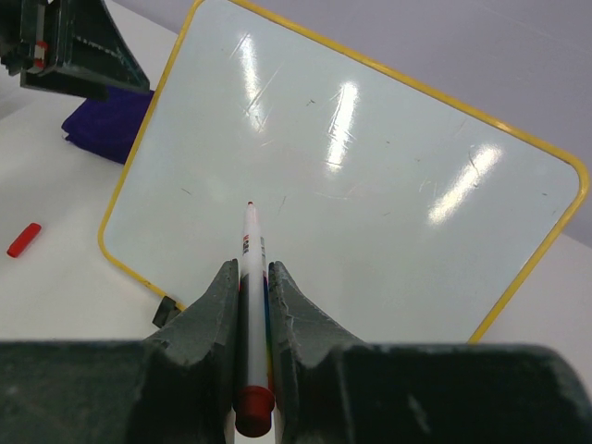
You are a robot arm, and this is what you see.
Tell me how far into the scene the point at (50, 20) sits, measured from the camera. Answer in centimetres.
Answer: 27.6
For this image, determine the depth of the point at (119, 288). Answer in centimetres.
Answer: 40.1
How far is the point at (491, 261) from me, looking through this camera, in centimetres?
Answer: 32.1
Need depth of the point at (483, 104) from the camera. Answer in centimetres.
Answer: 63.8
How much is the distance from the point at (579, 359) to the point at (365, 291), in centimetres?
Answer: 36.7
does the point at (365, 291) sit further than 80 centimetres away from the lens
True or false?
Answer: false
